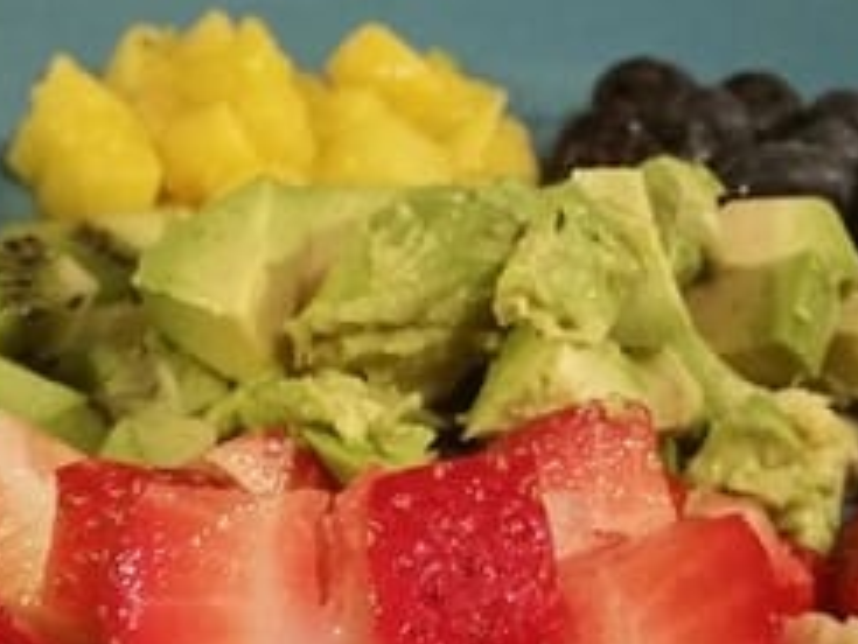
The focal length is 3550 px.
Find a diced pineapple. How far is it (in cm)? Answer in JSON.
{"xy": [85, 148], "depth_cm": 45.4}
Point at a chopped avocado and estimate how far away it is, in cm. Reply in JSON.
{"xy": [246, 271], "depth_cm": 39.9}
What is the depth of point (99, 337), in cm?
41.9
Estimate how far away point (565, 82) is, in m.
0.501
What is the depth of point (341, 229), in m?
0.405
